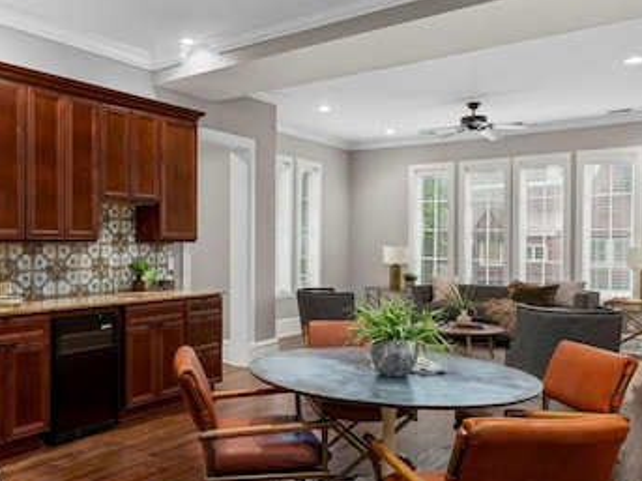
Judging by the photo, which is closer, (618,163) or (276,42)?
(276,42)

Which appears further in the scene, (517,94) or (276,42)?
(517,94)

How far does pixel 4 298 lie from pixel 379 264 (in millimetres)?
6885

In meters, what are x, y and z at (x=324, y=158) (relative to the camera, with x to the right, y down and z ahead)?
(0.02, -1.28, 9.76)

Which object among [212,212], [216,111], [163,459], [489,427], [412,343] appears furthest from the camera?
[212,212]

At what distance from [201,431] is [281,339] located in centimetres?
601

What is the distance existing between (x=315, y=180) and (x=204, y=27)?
4999 mm

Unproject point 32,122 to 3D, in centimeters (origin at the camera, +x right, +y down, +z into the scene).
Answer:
(-204, -84, 416)

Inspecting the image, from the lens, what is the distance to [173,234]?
18.1 ft

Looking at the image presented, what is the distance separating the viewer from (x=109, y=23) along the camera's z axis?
4.54m

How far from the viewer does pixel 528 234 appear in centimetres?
917

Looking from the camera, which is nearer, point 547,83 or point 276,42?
point 276,42

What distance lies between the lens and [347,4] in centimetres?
430

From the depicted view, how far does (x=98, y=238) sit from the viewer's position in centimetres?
498

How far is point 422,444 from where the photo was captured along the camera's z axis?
4.34m

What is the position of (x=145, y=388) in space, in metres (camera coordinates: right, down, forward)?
(-1.39, 1.16, 4.72)

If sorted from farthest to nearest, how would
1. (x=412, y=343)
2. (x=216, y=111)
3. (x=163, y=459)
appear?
(x=216, y=111) > (x=163, y=459) > (x=412, y=343)

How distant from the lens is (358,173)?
34.2 feet

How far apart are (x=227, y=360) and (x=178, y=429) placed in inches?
98.5

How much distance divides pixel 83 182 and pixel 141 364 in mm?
1481

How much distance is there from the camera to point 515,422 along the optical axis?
5.97ft

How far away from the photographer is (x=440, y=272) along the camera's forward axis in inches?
385

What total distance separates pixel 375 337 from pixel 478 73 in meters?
4.21
